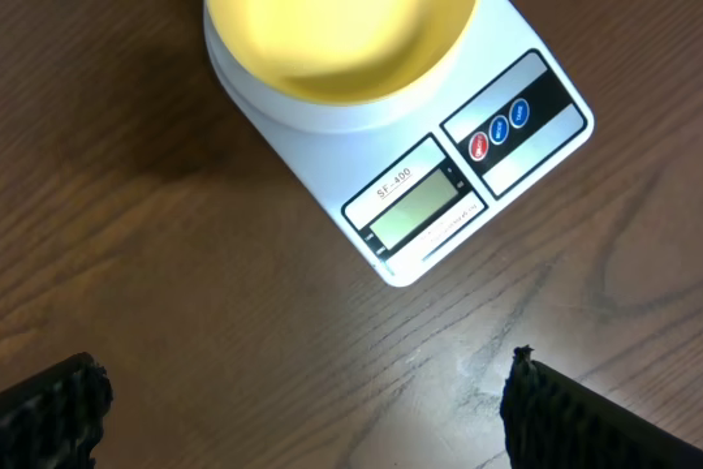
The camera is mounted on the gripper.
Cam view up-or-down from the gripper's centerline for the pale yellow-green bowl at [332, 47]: up
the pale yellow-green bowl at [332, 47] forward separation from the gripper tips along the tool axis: 171 millimetres
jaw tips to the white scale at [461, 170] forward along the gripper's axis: 163 millimetres
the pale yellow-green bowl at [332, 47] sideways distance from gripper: 13 millimetres right
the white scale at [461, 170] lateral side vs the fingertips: right
